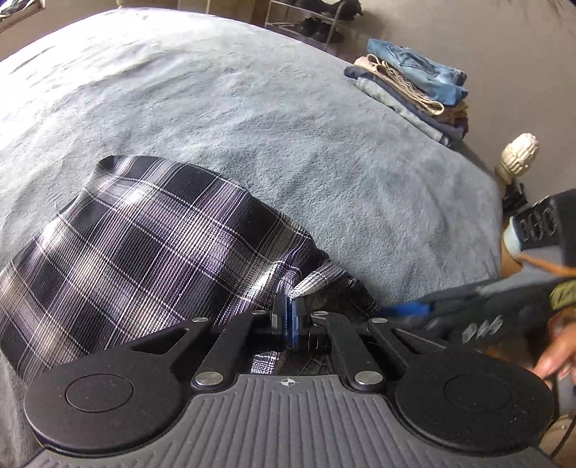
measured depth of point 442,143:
0.474 m
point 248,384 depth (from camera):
0.060 m
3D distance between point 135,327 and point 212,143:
0.241 m
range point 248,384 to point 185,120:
0.370 m
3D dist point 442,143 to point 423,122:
0.059 m
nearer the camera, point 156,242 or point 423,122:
point 156,242
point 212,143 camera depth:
0.316 m
